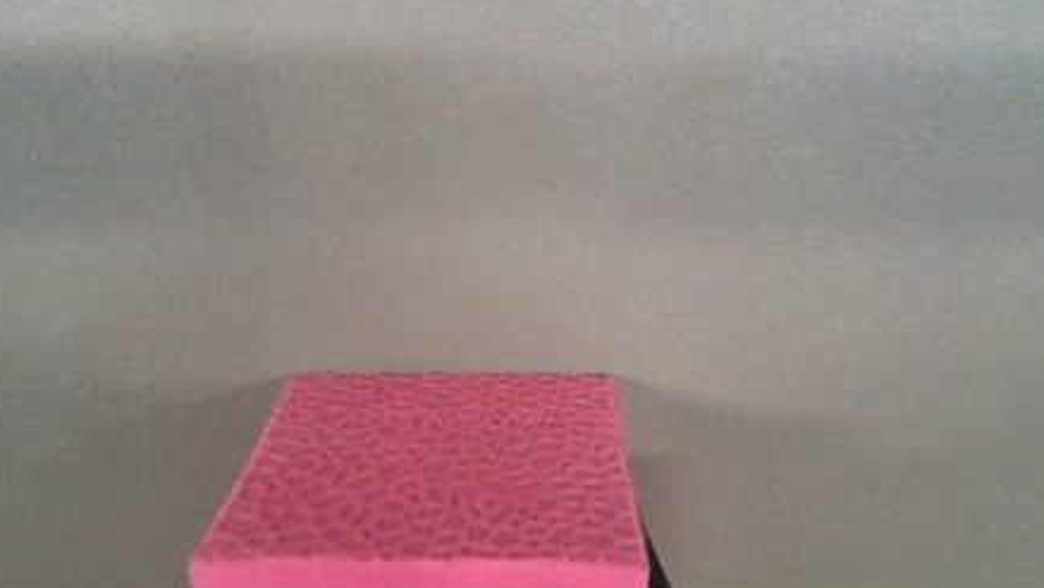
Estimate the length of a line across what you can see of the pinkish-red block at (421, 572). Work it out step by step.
Real size: about 5.4 cm
Edges: (192, 572), (646, 572)
Size in pixels = 646 - 192 = 454 px
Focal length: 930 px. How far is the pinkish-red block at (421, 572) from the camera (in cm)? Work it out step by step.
Depth = focal length * real size / size in pixels = 930 * 5.4 / 454 = 11.1 cm
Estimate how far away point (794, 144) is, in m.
0.160
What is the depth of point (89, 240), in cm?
16.3
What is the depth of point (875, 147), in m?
0.161
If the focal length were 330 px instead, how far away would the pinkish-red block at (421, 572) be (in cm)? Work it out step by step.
Depth = focal length * real size / size in pixels = 330 * 5.4 / 454 = 3.9 cm
